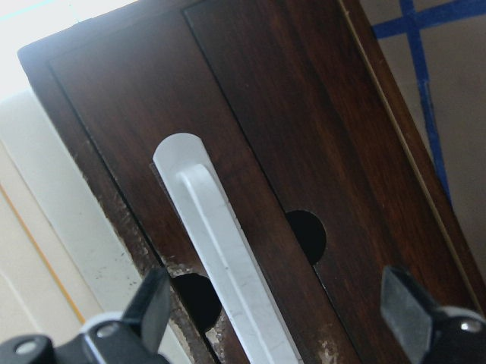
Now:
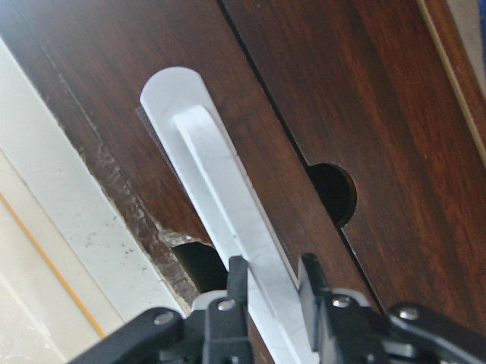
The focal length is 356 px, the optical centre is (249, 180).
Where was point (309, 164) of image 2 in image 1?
[286, 211]
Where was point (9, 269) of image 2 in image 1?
[29, 296]
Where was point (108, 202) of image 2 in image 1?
[118, 240]
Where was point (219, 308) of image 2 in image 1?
on the gripper
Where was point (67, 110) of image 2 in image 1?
[91, 164]
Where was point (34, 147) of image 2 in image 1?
[60, 193]
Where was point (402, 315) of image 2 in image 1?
on the gripper
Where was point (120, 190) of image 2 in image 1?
[129, 231]
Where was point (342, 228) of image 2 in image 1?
[314, 266]
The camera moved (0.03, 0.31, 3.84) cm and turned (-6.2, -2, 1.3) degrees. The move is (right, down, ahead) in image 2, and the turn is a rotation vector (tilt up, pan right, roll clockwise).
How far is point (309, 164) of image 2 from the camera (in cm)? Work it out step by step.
Same point in image 1: (286, 211)
Lens distortion: small
With the camera's turn undone = (286, 211) rotated by (6.2, 2, -1.3) degrees = (299, 171)
Parallax in x = 299 − 309 = -10 px
Pixels from centre = 299 − 249 = 50 px
Depth = (focal length × move right − pixels from centre × move ahead) ÷ parallax = (356 × 0.03 − 50 × 3.84) ÷ (-10) = (10.68 − 192) ÷ (-10) = -181.32 ÷ (-10) = 18.1 cm
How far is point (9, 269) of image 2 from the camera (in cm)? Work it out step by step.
Same point in image 1: (29, 296)
Lens distortion: small
With the camera's turn undone = (29, 296) rotated by (6.2, 2, -1.3) degrees = (54, 257)
Parallax in x = 54 − 9 = 45 px
Pixels from centre = 54 − 249 = -195 px
Depth = (focal length × move right − pixels from centre × move ahead) ÷ parallax = (356 × 0.03 − (-195) × 3.84) ÷ 45 = (10.68 − (-748.8)) ÷ 45 = 759.48 ÷ 45 = 16.9 cm
